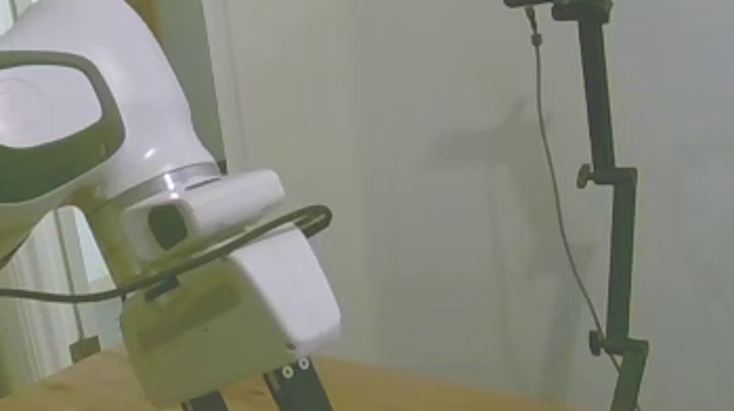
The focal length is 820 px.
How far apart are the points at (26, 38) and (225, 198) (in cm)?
14.9
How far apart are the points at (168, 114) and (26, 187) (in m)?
0.105
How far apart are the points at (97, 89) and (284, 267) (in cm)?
14.3
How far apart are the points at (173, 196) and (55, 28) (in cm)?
11.9
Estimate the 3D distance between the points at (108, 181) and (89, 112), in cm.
4.7
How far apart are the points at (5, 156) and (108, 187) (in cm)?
7.5
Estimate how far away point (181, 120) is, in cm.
49.9
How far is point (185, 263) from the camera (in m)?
0.456
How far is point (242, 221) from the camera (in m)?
0.444
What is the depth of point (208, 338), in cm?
48.3
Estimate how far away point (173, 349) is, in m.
0.521
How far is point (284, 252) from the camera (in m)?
0.433
